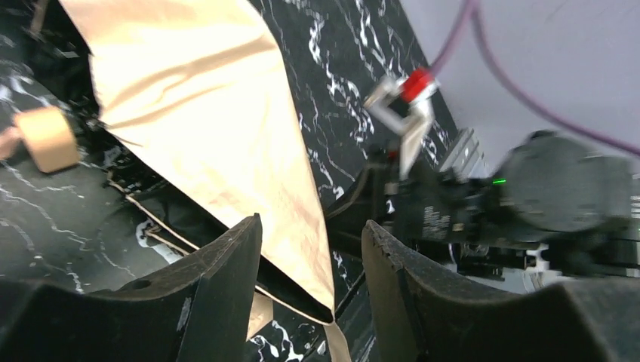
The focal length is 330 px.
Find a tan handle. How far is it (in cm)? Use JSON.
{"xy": [41, 124], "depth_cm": 20.4}
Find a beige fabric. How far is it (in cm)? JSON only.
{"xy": [192, 86], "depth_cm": 21.7}
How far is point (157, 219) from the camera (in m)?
0.23
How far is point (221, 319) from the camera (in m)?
0.09
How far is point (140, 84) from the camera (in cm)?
19.5
